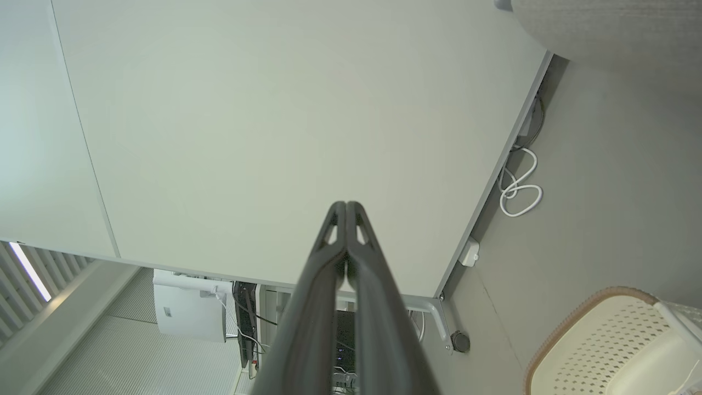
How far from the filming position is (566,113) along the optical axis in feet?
2.050

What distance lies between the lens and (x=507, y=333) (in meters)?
0.718

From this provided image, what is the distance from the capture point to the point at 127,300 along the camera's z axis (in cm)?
234.3

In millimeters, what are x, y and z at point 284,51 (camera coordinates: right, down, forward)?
(-146, -335, 613)

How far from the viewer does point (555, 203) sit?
0.623 m

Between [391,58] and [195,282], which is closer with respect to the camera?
[391,58]

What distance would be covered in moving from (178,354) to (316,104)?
102.33 inches

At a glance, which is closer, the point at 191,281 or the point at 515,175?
the point at 515,175

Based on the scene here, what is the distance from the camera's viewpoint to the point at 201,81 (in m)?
0.645

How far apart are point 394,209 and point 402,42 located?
0.453 m

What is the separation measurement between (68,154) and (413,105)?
993 millimetres

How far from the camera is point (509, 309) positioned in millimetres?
722

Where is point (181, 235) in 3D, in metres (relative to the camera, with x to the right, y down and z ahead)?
(-0.558, 0.128, 0.894)

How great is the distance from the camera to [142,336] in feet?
7.234

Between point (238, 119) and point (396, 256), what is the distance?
0.654 metres

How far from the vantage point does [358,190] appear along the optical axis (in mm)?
799

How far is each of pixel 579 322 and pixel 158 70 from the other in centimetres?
96.6

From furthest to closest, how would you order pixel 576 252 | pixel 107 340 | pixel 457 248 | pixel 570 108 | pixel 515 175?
1. pixel 107 340
2. pixel 457 248
3. pixel 515 175
4. pixel 570 108
5. pixel 576 252

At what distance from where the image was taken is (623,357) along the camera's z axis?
39.1 centimetres

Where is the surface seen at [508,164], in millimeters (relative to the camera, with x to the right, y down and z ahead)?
(495, -100, 820)

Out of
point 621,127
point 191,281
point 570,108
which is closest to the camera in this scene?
point 621,127

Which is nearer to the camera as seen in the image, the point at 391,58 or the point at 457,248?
the point at 391,58

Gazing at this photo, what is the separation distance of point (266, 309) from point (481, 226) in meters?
0.986
